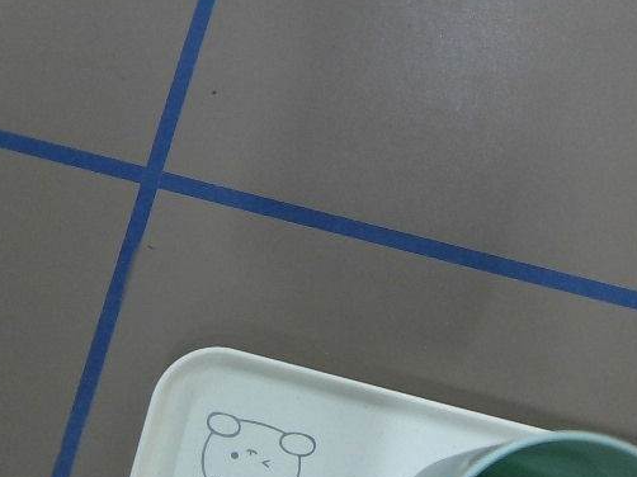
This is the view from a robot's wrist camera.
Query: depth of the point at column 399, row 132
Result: Approximately 32.8 centimetres
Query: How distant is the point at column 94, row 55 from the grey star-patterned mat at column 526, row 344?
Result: Not visible
